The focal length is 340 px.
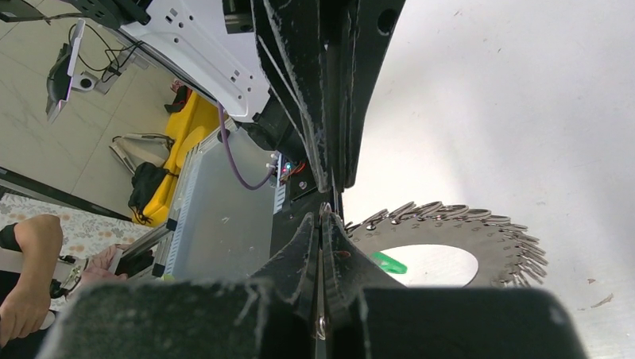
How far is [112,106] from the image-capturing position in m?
2.764

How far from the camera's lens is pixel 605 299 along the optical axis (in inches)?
9.94

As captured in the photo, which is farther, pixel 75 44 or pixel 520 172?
pixel 75 44

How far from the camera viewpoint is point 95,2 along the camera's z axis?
357 millimetres

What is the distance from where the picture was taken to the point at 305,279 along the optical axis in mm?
79

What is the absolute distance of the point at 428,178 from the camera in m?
0.419

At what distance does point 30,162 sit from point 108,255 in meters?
1.853

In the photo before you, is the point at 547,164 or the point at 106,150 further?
the point at 106,150

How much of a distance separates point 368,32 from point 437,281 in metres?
0.292

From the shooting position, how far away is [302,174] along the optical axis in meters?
0.596

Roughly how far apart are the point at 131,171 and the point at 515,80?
2.792 m

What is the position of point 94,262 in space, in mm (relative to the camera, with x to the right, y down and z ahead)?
(-599, 224, 930)

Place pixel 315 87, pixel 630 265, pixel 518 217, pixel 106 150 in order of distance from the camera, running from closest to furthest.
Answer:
pixel 315 87 < pixel 630 265 < pixel 518 217 < pixel 106 150

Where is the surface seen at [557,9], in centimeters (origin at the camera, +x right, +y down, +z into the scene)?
(29.4, -20.9, 40.9)

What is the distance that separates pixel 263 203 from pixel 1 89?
2.612 m

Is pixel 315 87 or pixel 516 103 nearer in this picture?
pixel 315 87

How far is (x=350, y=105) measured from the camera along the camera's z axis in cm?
14.2

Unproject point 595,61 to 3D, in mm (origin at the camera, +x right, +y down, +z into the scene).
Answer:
(288, -122, 345)

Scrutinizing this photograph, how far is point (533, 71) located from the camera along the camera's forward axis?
38.9 cm

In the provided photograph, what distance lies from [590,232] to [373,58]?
0.884ft

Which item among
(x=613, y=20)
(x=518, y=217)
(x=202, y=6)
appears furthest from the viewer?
(x=202, y=6)

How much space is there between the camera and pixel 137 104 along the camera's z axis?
115.52 inches

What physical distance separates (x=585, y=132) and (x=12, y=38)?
3.276m
